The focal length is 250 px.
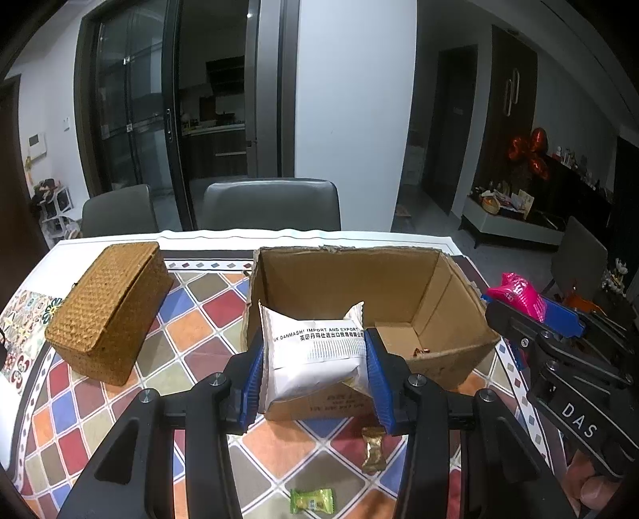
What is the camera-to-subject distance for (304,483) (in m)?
0.195

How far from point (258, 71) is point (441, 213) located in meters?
2.395

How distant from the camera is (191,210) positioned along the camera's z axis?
1493mm

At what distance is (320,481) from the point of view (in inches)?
7.76

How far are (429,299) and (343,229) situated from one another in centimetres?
118.9

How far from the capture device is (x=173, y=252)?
52.2cm

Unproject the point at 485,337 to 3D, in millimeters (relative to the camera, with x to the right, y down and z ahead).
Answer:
(171, 67, 200)

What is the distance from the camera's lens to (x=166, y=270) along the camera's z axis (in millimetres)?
413

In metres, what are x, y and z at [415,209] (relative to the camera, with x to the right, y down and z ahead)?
(1.111, -0.691, 2.539)

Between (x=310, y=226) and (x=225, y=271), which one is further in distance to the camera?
(x=310, y=226)

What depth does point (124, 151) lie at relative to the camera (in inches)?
44.52

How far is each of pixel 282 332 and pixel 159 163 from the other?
1750mm

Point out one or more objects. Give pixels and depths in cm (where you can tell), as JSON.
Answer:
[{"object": "tiled tablecloth", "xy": [200, 319], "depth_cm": 37.3}, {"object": "gold-wrapped candy", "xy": [374, 449], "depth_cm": 22.0}, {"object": "open cardboard box", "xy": [348, 276], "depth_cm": 29.8}, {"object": "closed wicker basket", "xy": [110, 311], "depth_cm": 24.9}, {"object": "green-wrapped candy", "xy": [312, 500]}, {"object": "white snack packet", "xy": [316, 351], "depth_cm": 9.5}]

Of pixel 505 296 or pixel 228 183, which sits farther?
pixel 228 183

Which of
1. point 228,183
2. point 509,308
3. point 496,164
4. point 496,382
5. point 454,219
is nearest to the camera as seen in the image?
point 509,308

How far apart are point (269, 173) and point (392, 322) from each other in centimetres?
127.5

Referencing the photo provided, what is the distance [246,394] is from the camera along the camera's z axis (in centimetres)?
7.1

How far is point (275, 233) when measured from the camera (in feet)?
1.936
